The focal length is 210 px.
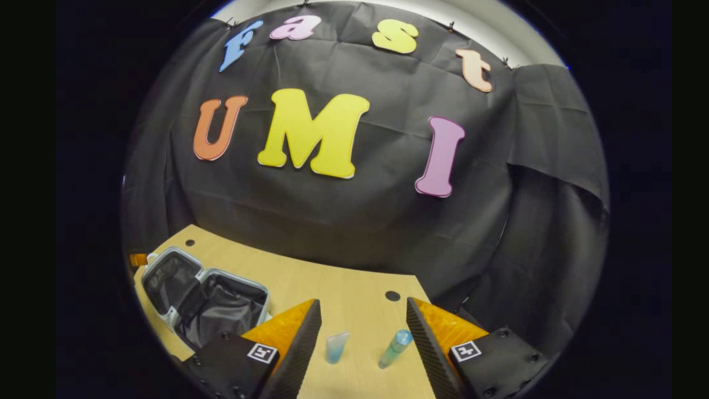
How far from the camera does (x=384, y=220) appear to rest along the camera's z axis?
711mm

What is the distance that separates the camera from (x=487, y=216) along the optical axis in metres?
0.745

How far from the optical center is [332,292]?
598mm

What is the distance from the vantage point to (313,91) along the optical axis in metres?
0.627

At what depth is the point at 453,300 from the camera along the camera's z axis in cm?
80.9

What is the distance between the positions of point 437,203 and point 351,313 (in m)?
0.529

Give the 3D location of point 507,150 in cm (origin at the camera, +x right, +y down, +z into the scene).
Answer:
(68.9, -26.8, 70.7)

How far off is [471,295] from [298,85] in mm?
1311

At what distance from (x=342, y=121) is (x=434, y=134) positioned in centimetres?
32.5

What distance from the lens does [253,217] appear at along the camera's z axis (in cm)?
70.6

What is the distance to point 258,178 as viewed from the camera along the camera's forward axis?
68.2 cm

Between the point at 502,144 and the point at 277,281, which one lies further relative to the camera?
the point at 502,144

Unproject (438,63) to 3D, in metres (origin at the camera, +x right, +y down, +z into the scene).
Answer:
(0.339, -0.668, 0.618)

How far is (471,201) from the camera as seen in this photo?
726 mm

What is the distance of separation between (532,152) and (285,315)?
1.029m

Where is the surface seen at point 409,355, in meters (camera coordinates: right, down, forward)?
(0.134, 0.450, 0.355)

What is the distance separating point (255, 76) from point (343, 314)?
3.433 ft

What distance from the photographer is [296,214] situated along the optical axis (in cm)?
69.8

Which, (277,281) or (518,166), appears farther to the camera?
(518,166)

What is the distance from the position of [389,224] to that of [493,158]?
56.4cm

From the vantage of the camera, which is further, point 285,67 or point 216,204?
point 216,204
